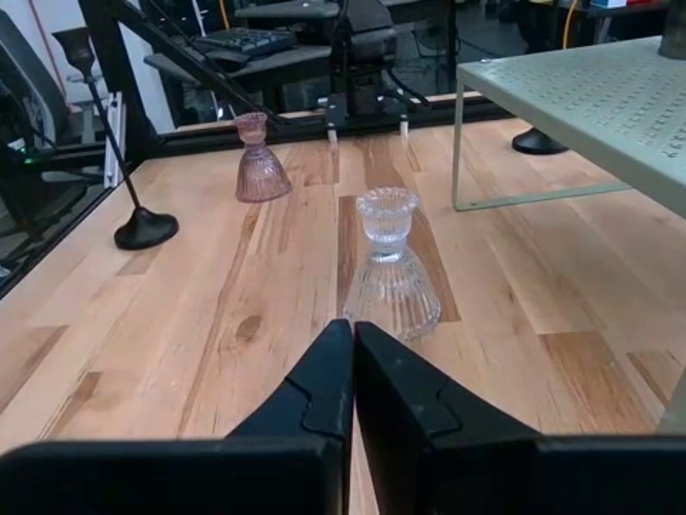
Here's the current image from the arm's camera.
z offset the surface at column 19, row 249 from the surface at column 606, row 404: 0.24 m
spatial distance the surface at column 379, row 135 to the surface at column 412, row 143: 0.07 m
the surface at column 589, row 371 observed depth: 0.29 m
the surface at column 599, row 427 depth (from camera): 0.25 m
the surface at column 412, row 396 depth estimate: 0.07 m
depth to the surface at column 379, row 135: 0.72 m
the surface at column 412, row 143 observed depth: 0.67 m
